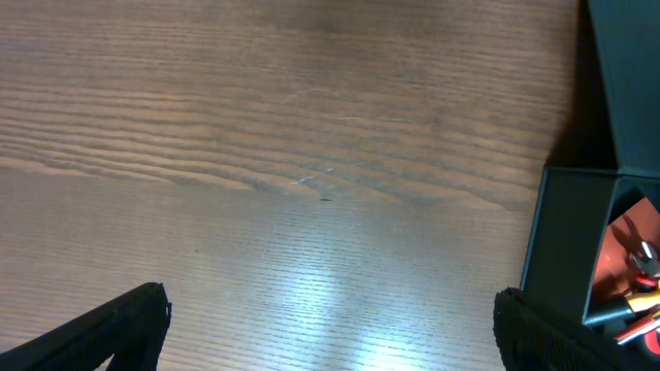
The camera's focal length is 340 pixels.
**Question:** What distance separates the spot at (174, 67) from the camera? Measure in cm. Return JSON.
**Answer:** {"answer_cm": 29.7}

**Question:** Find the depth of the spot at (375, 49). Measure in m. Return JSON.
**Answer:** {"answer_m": 0.284}

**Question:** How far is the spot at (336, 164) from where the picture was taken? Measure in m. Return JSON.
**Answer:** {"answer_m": 0.296}

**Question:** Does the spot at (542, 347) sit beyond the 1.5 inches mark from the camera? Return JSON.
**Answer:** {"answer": true}

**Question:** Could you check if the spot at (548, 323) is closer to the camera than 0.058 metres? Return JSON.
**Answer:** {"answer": false}

